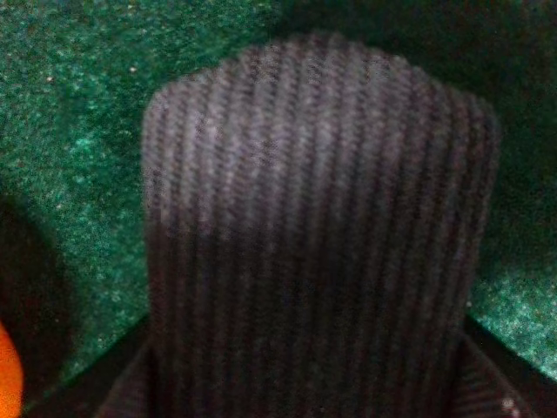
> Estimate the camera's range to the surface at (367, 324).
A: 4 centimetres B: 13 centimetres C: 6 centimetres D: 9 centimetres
D
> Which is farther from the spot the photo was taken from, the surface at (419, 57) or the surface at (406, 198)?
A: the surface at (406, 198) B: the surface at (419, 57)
B
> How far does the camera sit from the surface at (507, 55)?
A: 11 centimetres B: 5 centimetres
A
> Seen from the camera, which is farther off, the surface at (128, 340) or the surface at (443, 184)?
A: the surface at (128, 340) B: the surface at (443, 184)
A
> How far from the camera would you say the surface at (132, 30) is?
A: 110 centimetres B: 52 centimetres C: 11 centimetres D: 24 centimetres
C
